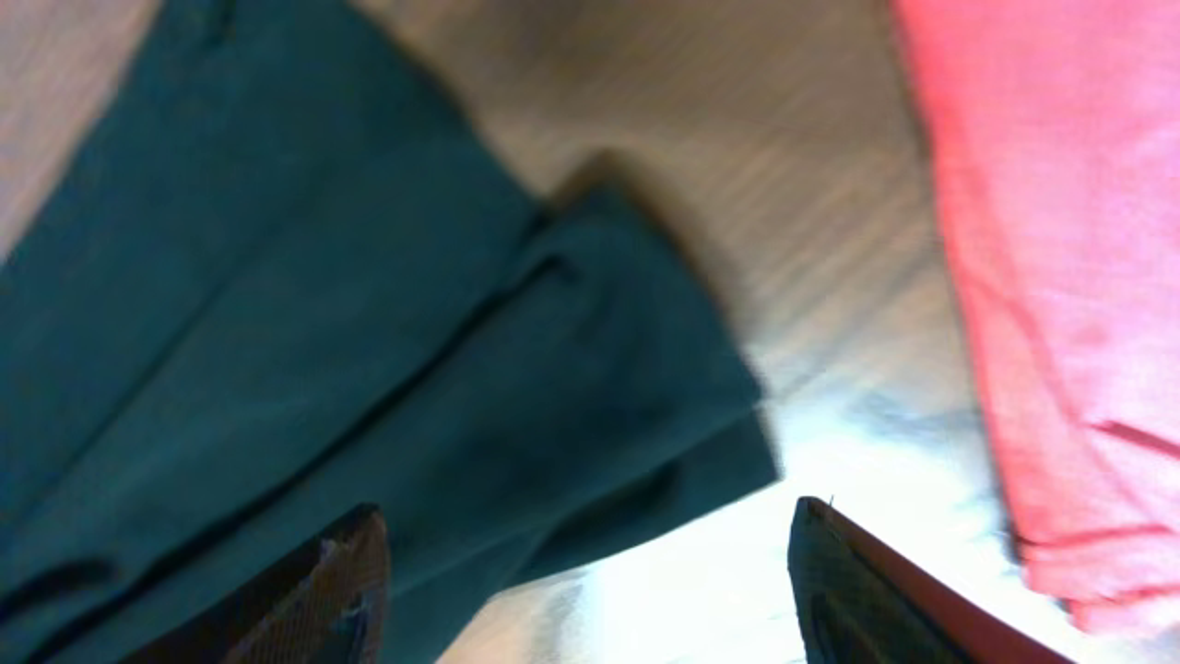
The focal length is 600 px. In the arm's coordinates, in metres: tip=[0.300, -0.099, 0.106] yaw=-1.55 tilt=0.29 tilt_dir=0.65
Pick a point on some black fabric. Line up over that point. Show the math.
Black fabric: at (318, 332)
Where the gripper would land: (644, 365)
Offset right in the picture ≈ -0.125 m
Offset up in the picture ≈ 0.006 m
Picture right, in the arm's axes = (cos(yaw), sin(yaw)) = (cos(-1.55), sin(-1.55)) = (0.021, -1.000)
Picture up, in the arm's axes = (-sin(yaw), cos(yaw)) = (1.000, 0.021)
Move = offset right × picture right + offset up × picture up = -0.125 × (0.021, -1.000) + 0.006 × (1.000, 0.021) = (0.003, 0.125) m
New position = tip + move = (0.300, -0.099) + (0.003, 0.125) = (0.303, 0.026) m
Distance to move = √(0.003² + 0.125²) = 0.125 m
Lined up before moving (within 0.02 m)? 0.125 ≥ 0.02, so no
